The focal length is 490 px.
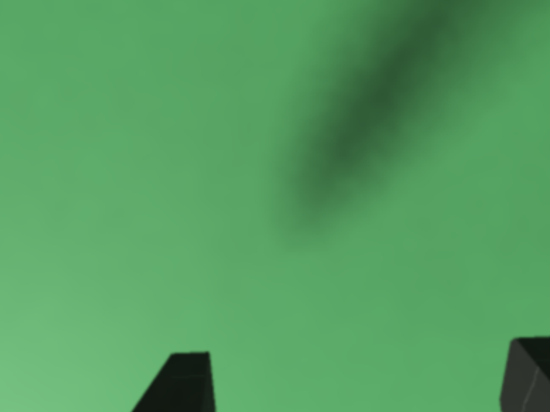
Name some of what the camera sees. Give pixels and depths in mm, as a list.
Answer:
- tray (245, 193): 90 mm

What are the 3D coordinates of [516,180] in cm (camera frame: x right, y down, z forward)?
(4.4, -0.5, 9.3)

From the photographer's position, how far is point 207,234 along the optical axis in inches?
3.69

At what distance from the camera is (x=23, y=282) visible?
9.6 cm

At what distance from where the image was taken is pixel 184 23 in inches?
3.05

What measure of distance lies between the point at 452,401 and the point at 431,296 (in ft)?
0.101

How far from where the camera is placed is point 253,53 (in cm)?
8.0

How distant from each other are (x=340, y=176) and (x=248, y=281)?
1.11 inches

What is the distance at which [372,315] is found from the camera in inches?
4.09

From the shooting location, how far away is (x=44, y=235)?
9.2cm

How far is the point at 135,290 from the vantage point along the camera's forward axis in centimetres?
9.8

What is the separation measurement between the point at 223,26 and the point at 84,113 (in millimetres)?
28

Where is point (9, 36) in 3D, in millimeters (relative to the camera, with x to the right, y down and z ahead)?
(-42, -27, 77)

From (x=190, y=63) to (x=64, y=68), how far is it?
0.021 meters

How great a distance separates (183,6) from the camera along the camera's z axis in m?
0.077
